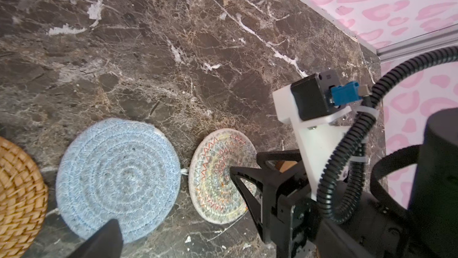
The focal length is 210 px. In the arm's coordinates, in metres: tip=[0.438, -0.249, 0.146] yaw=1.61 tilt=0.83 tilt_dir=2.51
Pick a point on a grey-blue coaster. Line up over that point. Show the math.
Grey-blue coaster: pixel (118, 175)
Spot straight below the gripper: (141, 189)
Gap right in the picture ≈ -0.021 m
Gap up in the picture ≈ 0.013 m
Picture right, in the arm's axes = (cos(yaw), sin(yaw)) = (cos(1.61), sin(1.61)) = (-0.039, 0.999)
Picture up, in the arm's axes = (-sin(yaw), cos(yaw)) = (-0.999, -0.039)
Move = gap right * picture right + gap up * picture up = -0.021 * (-0.039, 0.999) + 0.013 * (-0.999, -0.039) = (-0.012, -0.021) m
Target = tip + move = (0.438, -0.249) + (-0.012, -0.021) = (0.426, -0.270) m
Distance to move = sqrt((-0.012)^2 + (-0.021)^2) = 0.024 m
Already lined up (within 0.02 m)? 0.024 >= 0.02, so no
